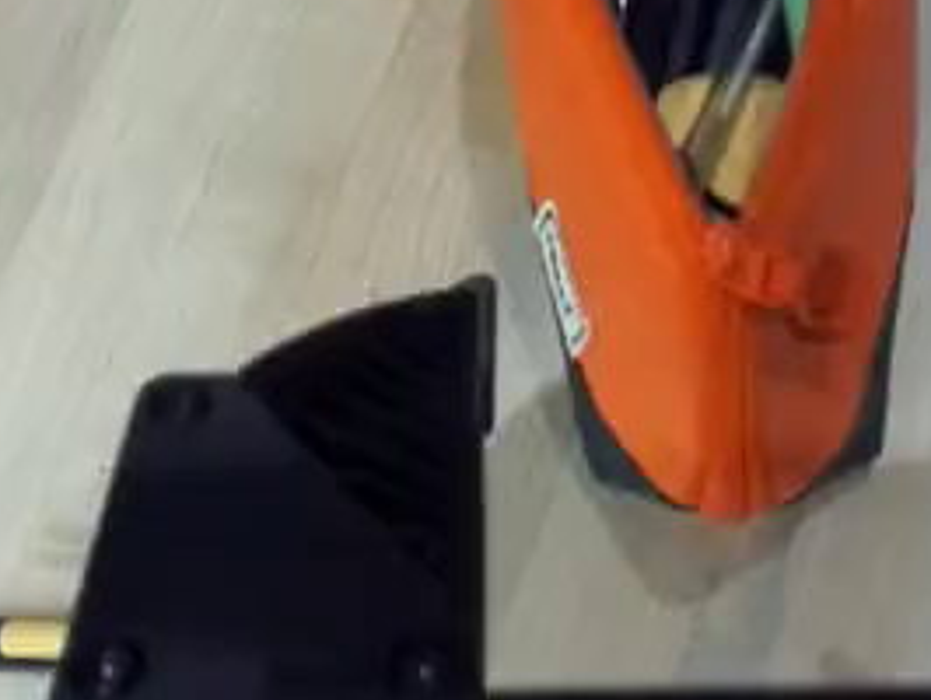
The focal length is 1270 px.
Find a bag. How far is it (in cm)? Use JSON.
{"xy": [726, 302], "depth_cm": 26.3}
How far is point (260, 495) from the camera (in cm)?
12.6
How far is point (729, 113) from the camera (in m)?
0.324
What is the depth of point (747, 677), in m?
0.332
